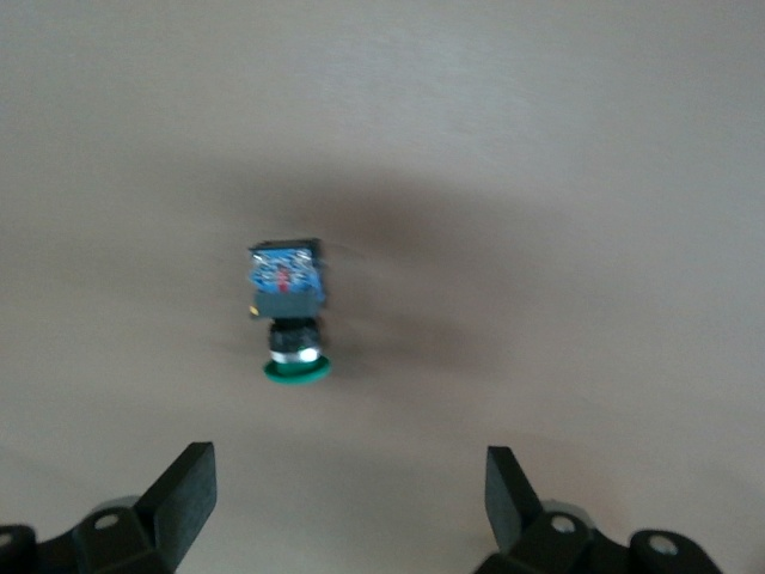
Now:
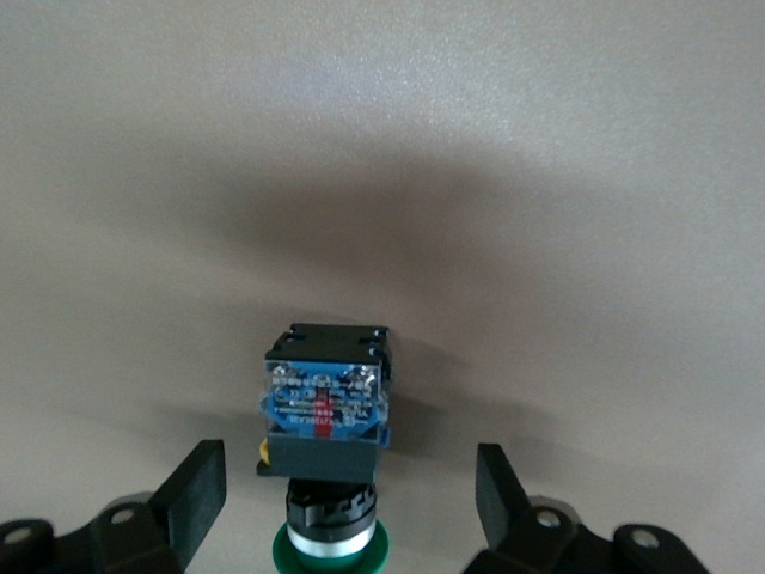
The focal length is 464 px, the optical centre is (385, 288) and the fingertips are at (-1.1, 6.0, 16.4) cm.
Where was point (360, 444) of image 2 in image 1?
[305, 294]
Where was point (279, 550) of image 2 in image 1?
[267, 369]
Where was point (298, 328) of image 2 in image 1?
[267, 241]
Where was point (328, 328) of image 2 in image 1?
[284, 240]
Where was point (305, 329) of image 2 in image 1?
[271, 241]
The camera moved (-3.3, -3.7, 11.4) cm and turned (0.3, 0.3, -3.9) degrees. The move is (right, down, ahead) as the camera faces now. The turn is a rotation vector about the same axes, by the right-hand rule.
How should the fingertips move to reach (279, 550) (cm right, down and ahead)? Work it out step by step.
Same point in image 1: (267, 369)
Lens distortion: small
With the camera's turn undone = (267, 369) rotated by (-0.3, -0.3, 3.9) degrees = (259, 363)
Disparity in y = 363 - 550 = -187 px
Pixels from centre = 363 - 288 = 75 px
Depth = (focal length · move down - pixels from centre · move ahead) / disparity = (464 · (-3.7) - 75 · 11.4) / (-187) = (-1716.8 - 855) / (-187) = -2571.8 / (-187) = 13.8 cm
Right of the camera = (x - centre x) · depth / focal length = (279 - 385) · 13.8 / 464 = -3.2 cm
Down from the camera = (y - centre y) · depth / focal length = (550 - 288) · 13.8 / 464 = 7.8 cm
Offset = (right, down, depth) - fingertips = (-3.2, 7.8, 13.8) - (-1.1, 6.0, 16.4) = (-2.1, 1.8, -2.6) cm
Is that point where the fingertips would close? maybe
